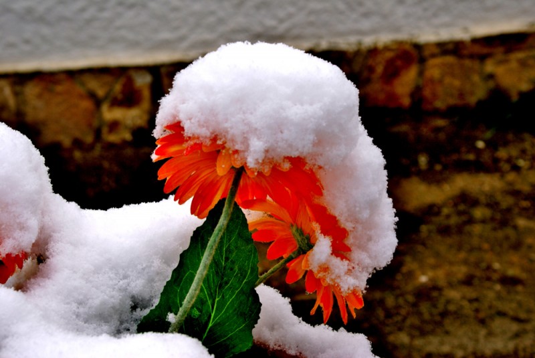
Operator: What is the longest measurement of the orange gerbera daisy seen at (219, 172)? A rough figure will do.
Robot: about 0.09 m
Operator: What is the longest measurement of the snow cap on flower seen at (266, 104)? A rough figure will do.
Robot: about 0.10 m
Operator: Give the depth of the flower stem seen at (208, 255) relative to the camera. A rough figure will do.
Robot: about 0.43 m
